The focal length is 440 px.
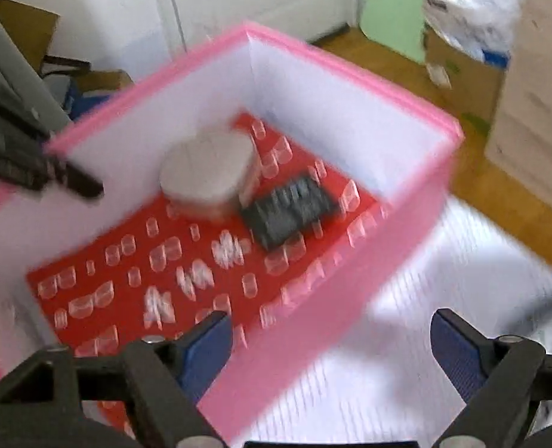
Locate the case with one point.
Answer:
(207,179)

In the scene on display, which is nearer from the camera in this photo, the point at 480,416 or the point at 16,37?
the point at 480,416

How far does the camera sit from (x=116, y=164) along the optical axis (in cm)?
32.6

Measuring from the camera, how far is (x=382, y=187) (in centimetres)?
33.1

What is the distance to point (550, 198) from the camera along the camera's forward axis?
110.2cm

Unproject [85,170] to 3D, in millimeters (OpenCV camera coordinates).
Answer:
(-141, -38, 302)

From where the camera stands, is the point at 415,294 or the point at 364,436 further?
the point at 415,294

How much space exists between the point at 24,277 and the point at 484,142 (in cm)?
134.2

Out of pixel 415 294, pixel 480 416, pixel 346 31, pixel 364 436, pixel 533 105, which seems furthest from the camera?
pixel 346 31

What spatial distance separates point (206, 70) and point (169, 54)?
113.9 cm

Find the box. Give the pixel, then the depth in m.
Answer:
(323, 306), 0.219 m

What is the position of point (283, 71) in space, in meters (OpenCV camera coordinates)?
(0.004, -0.119, 0.333)

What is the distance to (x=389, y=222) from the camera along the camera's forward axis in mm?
224

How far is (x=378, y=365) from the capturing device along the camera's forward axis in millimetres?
266

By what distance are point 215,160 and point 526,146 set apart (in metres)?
1.069

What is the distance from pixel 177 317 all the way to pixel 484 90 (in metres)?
1.244

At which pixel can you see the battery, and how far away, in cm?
[289, 207], 33.0 cm

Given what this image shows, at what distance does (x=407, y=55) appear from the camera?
1.576 meters

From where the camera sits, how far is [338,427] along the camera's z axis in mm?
246

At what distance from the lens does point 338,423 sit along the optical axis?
0.811 feet
